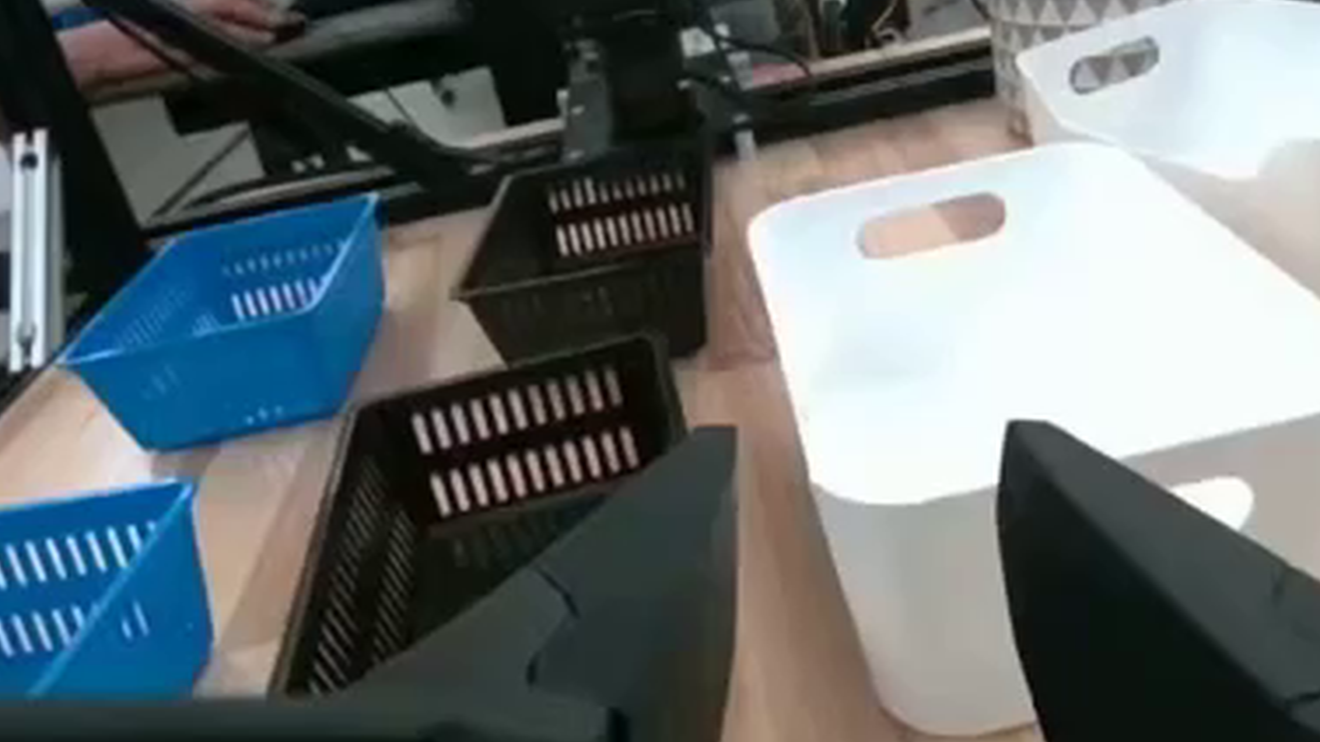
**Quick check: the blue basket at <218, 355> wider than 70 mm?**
Yes

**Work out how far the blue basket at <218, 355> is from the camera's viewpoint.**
Around 508 mm

